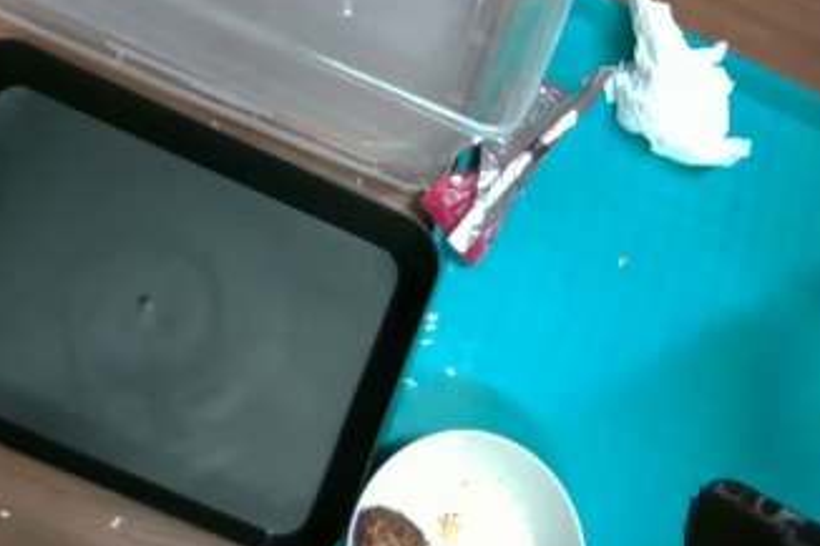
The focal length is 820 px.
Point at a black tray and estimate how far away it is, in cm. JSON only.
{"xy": [121, 293], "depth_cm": 43.1}
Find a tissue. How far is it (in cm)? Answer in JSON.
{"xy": [667, 91], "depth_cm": 48.7}
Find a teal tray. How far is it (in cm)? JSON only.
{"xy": [652, 363], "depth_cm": 47.9}
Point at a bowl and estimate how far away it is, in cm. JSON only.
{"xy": [456, 459], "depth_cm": 43.6}
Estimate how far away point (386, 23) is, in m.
0.498
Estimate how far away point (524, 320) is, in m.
0.471
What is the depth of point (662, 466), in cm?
46.5
